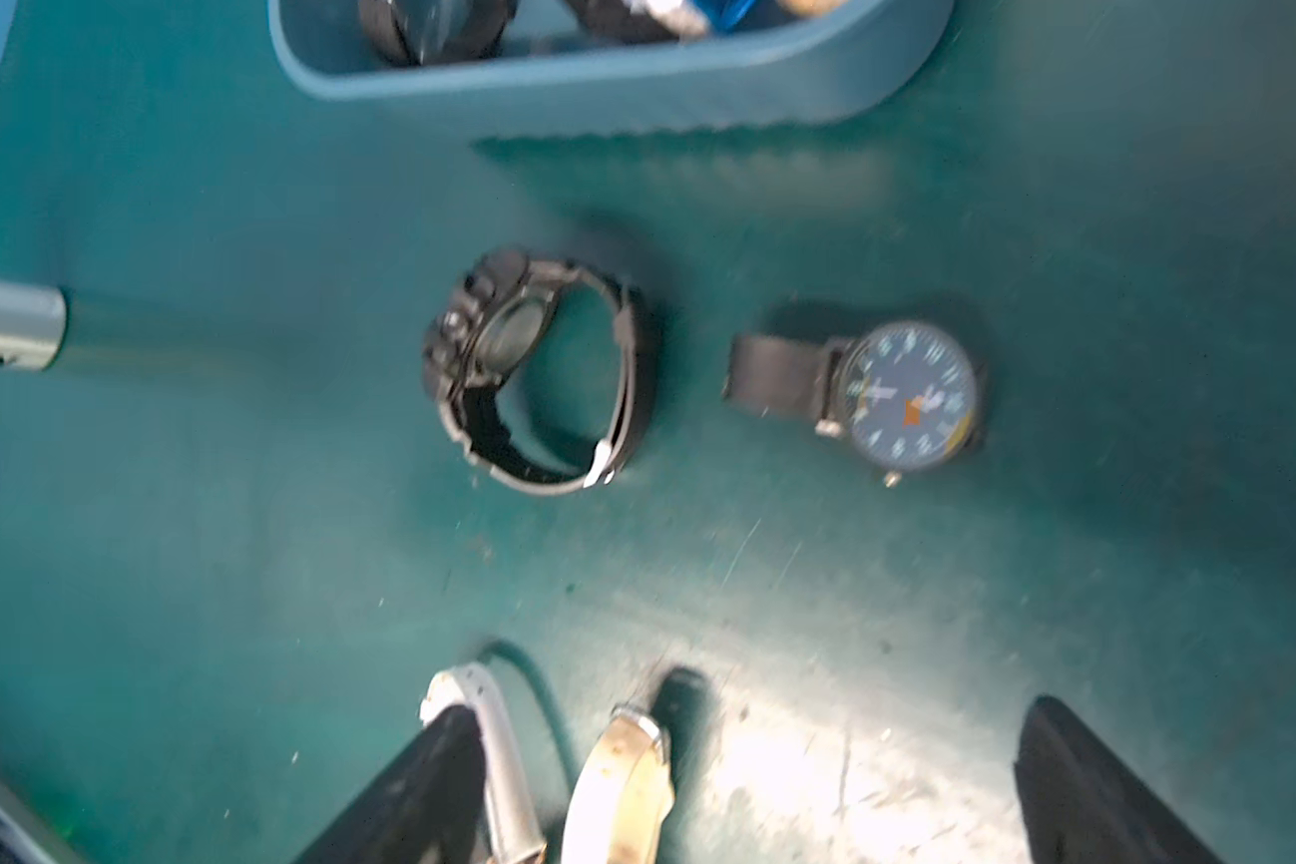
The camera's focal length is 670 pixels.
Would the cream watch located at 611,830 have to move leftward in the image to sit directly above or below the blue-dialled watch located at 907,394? no
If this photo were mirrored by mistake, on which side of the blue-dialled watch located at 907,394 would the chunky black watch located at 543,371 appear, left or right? right
